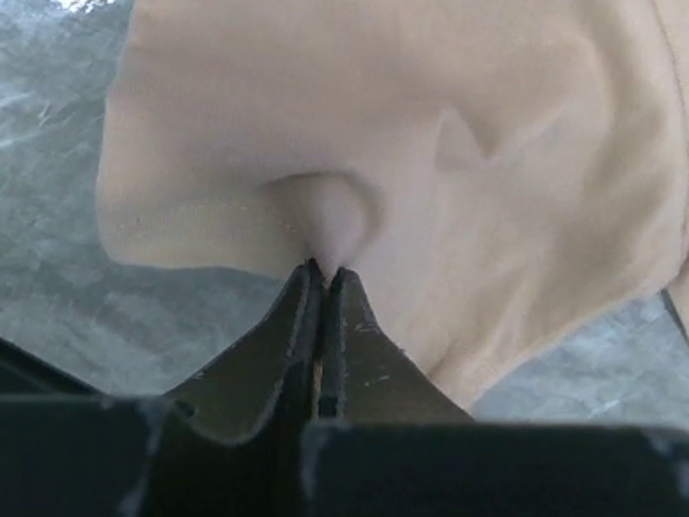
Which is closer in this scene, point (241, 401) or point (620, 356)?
point (241, 401)

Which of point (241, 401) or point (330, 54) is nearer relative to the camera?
point (241, 401)

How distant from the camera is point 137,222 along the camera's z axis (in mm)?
189

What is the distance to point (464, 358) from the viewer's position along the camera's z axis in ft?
0.750

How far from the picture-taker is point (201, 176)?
0.603ft

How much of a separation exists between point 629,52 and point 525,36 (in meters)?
0.032

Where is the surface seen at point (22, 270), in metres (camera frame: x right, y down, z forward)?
(-0.088, 0.003, 0.192)

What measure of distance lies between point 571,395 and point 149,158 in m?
0.172

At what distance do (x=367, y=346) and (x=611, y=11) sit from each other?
13.2cm

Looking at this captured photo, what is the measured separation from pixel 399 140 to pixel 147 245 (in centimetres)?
7.5

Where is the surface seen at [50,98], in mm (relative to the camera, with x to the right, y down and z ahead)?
(-73, -40, 170)

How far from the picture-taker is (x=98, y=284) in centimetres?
19.9

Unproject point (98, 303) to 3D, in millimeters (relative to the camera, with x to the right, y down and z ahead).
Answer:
(-71, 13, 202)

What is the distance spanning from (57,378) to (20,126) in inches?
3.12

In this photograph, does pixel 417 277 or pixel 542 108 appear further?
pixel 417 277

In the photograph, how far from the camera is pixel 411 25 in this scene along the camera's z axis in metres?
0.174

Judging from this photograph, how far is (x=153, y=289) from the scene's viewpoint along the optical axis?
20.3cm

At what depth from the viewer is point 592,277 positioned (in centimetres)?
22.1

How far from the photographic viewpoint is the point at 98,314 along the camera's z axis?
8.03 inches

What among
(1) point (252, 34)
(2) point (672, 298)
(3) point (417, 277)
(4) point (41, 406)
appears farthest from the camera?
(2) point (672, 298)

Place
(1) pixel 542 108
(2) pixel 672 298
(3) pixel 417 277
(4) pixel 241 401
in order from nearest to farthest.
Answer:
(4) pixel 241 401, (1) pixel 542 108, (3) pixel 417 277, (2) pixel 672 298

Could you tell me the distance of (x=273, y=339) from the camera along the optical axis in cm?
10.3
